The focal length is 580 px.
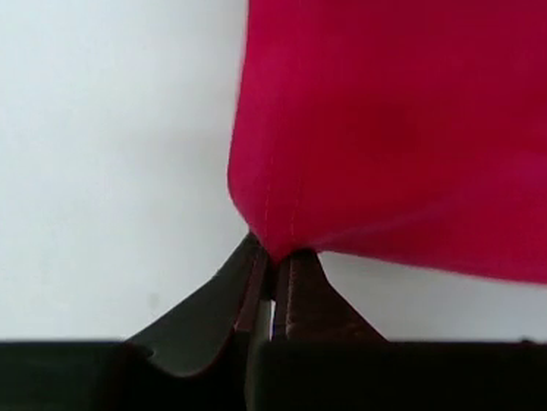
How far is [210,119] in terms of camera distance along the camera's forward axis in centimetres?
17.5

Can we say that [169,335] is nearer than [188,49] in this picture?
Yes

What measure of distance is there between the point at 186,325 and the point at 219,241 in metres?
0.117

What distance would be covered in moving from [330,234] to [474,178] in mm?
40

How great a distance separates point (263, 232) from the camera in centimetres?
15.7

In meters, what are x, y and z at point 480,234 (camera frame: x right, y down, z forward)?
(0.054, 0.007, 0.149)

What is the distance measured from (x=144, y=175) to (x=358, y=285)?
8.0cm

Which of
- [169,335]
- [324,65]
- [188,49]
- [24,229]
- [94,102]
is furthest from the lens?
[24,229]

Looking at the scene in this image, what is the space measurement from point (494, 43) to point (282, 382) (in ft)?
0.363

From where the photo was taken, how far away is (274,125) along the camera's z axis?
14.9 centimetres

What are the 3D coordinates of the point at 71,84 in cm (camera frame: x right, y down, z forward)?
(-6.4, -3.9, 18.4)

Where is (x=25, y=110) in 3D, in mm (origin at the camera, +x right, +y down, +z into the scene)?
(-84, -32, 197)

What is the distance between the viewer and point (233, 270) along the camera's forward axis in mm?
115

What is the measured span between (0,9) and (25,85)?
25 millimetres

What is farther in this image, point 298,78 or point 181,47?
point 181,47

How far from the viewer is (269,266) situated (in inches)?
4.63

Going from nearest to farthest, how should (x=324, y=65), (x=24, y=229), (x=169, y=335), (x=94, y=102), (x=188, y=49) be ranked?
(x=169, y=335) < (x=324, y=65) < (x=188, y=49) < (x=94, y=102) < (x=24, y=229)

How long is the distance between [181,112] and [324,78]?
5.6 centimetres

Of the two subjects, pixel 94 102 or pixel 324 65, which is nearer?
pixel 324 65

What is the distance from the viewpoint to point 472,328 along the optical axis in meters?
0.181

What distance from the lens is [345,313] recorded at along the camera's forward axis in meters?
0.092

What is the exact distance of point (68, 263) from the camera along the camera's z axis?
24.0 centimetres

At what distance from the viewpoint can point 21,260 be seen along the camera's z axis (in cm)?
24.9
